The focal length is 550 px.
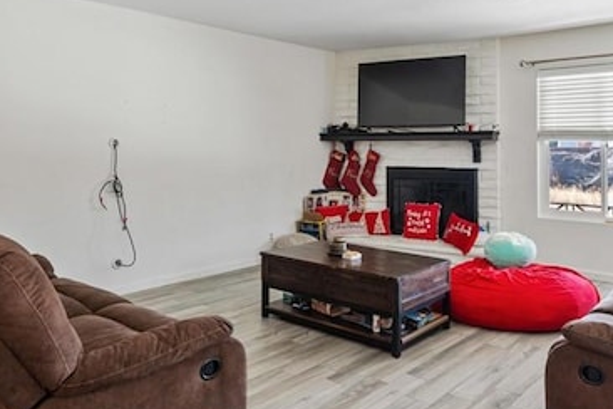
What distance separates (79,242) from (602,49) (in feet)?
15.8

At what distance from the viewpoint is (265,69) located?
593 cm

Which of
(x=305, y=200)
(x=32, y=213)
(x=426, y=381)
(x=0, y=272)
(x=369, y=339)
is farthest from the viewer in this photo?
(x=305, y=200)

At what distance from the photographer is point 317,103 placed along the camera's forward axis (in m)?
6.55

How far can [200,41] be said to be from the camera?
5346 millimetres

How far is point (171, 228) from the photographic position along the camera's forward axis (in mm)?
5204

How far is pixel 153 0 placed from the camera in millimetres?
4509

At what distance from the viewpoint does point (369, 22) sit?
5036 millimetres

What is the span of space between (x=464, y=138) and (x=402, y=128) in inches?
31.1

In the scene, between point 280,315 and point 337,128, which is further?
point 337,128

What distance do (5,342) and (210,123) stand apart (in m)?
4.08

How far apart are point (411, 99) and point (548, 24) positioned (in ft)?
5.32

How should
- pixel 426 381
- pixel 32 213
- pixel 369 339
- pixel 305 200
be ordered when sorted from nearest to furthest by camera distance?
1. pixel 426 381
2. pixel 369 339
3. pixel 32 213
4. pixel 305 200

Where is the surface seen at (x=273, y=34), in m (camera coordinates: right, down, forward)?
(-0.31, -1.71, 5.67)

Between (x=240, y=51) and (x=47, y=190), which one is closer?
(x=47, y=190)

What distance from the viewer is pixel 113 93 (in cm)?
477

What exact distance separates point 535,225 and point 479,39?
1990 mm

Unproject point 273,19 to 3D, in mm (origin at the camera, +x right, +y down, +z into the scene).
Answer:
(-270, -1643, 5007)

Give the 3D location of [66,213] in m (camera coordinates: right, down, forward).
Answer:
(-1.87, 0.08, 4.53)

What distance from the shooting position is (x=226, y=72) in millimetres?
5590

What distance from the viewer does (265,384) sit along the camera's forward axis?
287 centimetres

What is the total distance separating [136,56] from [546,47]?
12.4ft

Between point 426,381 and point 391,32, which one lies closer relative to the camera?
point 426,381
